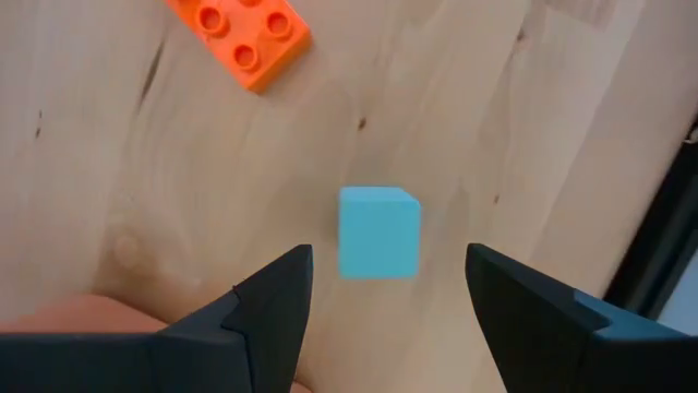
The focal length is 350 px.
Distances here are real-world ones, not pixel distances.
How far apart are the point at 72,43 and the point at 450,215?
0.187 m

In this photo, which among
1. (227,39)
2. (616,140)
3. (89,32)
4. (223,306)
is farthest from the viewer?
(616,140)

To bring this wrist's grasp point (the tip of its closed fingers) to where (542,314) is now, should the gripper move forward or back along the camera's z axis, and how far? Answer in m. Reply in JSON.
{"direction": "back", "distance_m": 0.044}

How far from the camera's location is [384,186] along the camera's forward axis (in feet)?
0.555

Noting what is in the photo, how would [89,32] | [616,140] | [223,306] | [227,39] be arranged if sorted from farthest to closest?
[616,140]
[89,32]
[227,39]
[223,306]

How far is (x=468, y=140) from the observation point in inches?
6.71

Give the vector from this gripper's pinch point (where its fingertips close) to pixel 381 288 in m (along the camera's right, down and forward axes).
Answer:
(0.005, 0.027, 0.073)

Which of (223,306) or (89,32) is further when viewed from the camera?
(89,32)

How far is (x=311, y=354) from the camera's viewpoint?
0.611 ft

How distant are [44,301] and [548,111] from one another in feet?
0.839

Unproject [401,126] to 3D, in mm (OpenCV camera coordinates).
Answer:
(23, -35, 167)

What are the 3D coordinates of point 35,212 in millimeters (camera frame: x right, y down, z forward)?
(-144, 6, 158)

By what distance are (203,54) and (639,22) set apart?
0.204 m

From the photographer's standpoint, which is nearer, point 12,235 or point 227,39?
point 227,39

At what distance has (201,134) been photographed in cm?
16.3

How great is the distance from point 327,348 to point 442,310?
0.210ft

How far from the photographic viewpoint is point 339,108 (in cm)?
16.3

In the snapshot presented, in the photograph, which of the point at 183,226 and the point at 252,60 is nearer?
the point at 252,60

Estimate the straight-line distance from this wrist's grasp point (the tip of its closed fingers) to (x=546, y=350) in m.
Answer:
0.054

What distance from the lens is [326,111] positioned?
0.538ft

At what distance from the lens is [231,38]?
126 millimetres

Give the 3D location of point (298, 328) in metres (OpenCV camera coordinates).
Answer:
(-0.014, 0.032, 0.089)

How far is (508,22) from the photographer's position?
16.1 cm

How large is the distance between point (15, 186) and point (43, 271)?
0.040m

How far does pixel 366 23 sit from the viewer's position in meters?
0.157

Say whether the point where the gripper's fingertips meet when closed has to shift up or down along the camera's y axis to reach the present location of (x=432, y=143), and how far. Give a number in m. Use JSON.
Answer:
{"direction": "up", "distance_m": 0.046}

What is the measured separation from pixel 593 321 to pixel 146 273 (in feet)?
0.586
